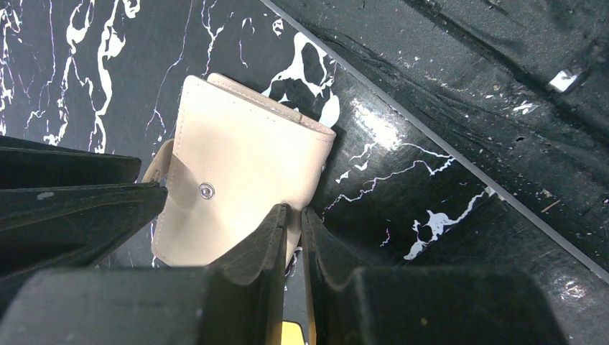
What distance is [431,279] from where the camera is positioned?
0.106 ft

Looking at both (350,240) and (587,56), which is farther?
(350,240)

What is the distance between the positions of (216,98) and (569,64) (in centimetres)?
13.1

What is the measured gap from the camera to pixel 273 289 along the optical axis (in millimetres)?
80

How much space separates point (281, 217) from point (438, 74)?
0.275 ft

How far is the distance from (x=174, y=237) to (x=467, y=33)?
16.8cm

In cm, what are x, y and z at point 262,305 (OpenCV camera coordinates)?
(-0.7, 2.5, 5.9)

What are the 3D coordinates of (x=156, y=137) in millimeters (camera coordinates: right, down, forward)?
(-91, -24, 198)

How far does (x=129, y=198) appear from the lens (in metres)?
0.127

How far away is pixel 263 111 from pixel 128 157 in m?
0.074

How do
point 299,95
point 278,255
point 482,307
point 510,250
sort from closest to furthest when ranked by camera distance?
point 482,307 → point 278,255 → point 510,250 → point 299,95

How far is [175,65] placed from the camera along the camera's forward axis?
177 mm

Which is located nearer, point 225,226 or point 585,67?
point 585,67

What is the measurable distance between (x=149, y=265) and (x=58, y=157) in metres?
0.126

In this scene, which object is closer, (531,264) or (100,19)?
(531,264)

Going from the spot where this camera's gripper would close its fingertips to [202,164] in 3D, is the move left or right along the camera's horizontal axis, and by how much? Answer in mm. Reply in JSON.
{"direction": "left", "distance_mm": 46}

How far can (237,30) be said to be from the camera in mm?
152

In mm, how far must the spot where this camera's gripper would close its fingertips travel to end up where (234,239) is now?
37

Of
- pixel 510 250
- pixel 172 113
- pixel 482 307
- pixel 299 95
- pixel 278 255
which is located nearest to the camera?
pixel 482 307

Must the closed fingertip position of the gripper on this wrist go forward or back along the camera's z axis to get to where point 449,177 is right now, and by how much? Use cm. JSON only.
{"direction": "back", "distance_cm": 3.2}

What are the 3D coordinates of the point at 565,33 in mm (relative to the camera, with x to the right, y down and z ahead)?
(84, -44, 96)

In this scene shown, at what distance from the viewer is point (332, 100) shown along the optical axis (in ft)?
0.443

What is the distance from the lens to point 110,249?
0.131 meters

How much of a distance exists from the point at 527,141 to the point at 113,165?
0.582 feet

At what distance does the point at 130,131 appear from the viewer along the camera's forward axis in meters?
0.211

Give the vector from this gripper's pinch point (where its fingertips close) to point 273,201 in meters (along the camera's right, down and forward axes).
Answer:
(-0.009, -0.005, -0.003)

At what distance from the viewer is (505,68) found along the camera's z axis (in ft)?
0.359
